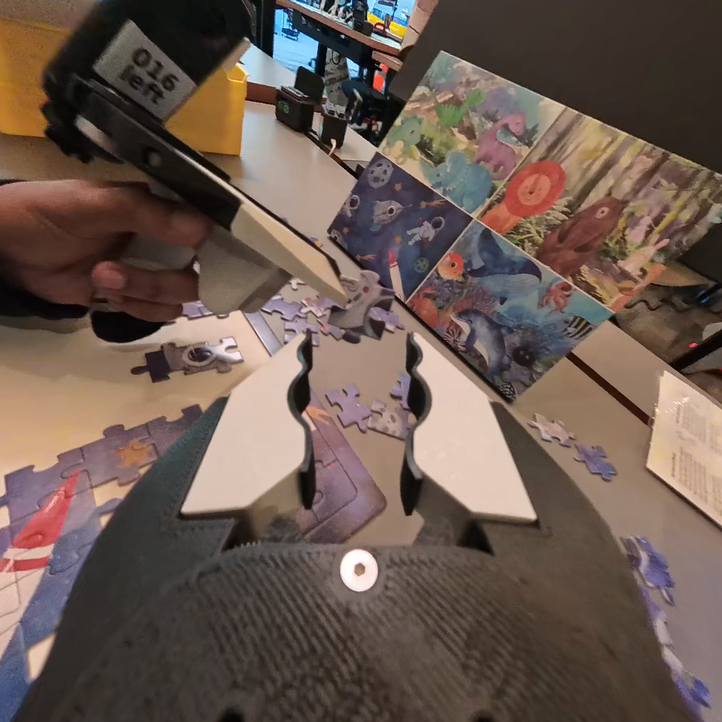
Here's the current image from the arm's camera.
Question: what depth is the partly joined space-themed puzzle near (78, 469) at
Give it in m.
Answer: Depth: 0.167 meters.

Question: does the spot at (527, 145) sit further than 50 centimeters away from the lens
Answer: no

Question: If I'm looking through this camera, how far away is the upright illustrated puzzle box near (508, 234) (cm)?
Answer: Depth: 29.2 centimeters.

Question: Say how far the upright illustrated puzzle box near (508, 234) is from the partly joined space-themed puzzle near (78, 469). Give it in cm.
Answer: Straight line: 37.0 centimeters.

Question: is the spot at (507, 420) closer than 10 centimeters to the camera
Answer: yes

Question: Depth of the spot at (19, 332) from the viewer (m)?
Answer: Depth: 0.206 meters.

